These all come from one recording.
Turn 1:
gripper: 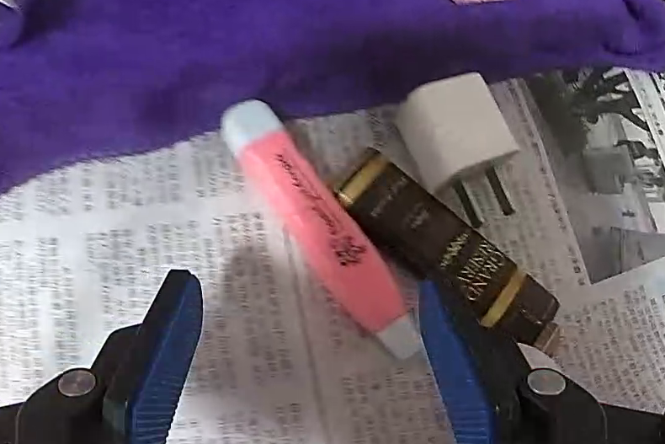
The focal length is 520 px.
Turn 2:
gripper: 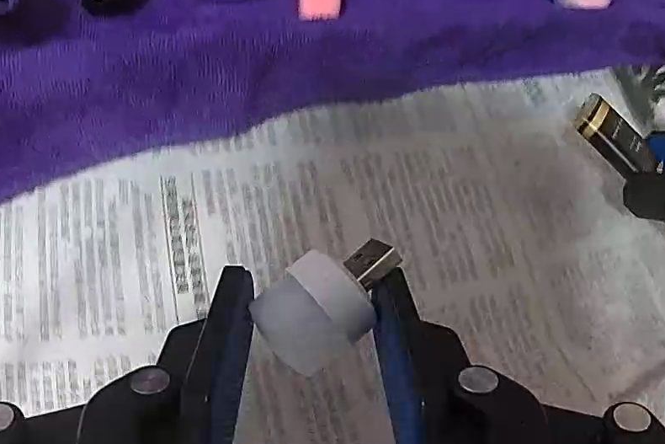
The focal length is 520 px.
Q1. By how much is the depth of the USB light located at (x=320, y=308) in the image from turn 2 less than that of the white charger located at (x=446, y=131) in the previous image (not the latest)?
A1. 4.2 centimeters.

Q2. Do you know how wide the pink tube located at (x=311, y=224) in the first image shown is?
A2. Roughly 1.7 centimeters.

